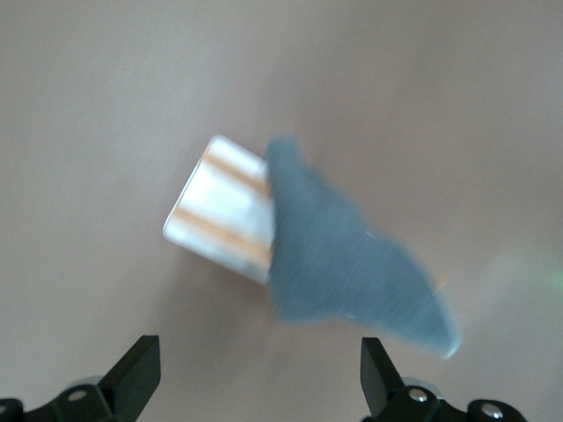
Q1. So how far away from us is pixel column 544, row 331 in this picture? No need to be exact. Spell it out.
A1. Four hundred seventy-eight millimetres

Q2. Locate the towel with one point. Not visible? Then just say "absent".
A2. column 343, row 263

